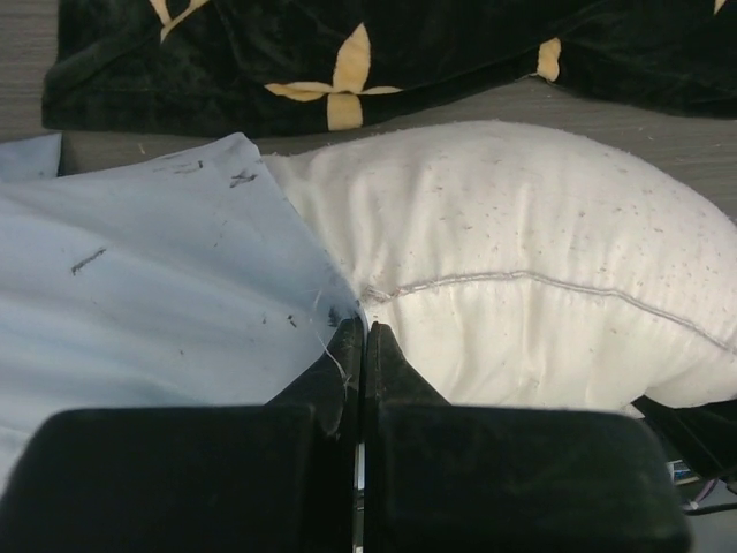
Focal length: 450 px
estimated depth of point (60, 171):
42.1 centimeters
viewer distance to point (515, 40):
46.3 centimeters
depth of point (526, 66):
48.0 centimeters
